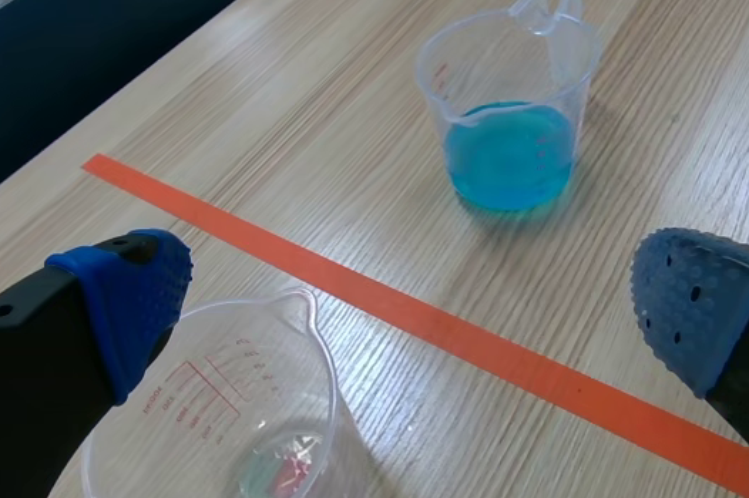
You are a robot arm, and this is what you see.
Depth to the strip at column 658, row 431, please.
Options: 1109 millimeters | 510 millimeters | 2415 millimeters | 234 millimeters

234 millimeters

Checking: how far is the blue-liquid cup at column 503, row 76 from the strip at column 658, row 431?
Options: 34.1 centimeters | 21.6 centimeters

21.6 centimeters

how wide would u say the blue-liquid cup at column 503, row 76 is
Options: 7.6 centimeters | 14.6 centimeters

7.6 centimeters

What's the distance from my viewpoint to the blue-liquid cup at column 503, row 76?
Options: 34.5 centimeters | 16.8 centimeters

34.5 centimeters

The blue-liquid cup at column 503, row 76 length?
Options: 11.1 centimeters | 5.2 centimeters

11.1 centimeters

